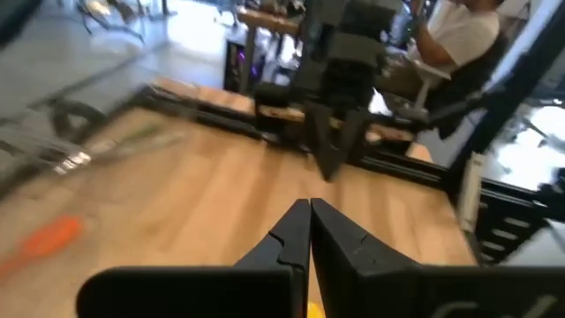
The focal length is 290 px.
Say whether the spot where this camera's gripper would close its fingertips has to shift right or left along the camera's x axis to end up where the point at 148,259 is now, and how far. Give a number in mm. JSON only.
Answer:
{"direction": "left", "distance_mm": 187}

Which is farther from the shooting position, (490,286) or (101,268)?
(101,268)

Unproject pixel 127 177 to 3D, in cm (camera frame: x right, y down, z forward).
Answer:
(-26.3, 2.6, 47.6)

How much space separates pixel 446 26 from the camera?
1782 mm

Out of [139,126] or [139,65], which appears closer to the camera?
[139,126]

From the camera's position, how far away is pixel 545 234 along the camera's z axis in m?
0.641

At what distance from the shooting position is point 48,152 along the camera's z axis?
1.546ft

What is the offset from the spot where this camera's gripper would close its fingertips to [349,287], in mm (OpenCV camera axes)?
(4, 8, -48)

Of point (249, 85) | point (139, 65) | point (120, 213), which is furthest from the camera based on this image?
point (139, 65)

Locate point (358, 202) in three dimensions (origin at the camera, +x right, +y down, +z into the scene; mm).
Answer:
(141, 77, 541)

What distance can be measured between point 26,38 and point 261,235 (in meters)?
3.557

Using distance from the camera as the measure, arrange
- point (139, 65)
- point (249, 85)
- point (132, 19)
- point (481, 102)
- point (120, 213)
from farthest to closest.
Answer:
point (132, 19)
point (139, 65)
point (249, 85)
point (481, 102)
point (120, 213)

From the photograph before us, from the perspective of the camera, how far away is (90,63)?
260.3cm

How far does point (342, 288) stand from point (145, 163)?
20.31 inches

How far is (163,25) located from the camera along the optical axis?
382.4 cm

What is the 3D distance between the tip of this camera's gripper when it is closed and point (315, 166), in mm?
499

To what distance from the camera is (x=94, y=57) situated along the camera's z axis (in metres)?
2.696

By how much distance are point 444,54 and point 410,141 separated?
1.858 m

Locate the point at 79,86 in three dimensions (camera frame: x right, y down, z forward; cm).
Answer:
(-163.4, -60.2, 225.1)

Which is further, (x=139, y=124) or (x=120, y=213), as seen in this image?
(x=139, y=124)

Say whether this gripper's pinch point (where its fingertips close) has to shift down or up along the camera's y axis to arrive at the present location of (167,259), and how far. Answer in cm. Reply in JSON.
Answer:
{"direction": "down", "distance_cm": 10.9}

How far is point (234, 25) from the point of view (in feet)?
13.464

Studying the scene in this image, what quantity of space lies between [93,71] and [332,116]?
2889 mm

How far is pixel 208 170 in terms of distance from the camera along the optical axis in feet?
1.736

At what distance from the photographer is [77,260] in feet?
1.149

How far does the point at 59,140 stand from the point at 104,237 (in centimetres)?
23.9

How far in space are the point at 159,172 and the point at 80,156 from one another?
0.440ft
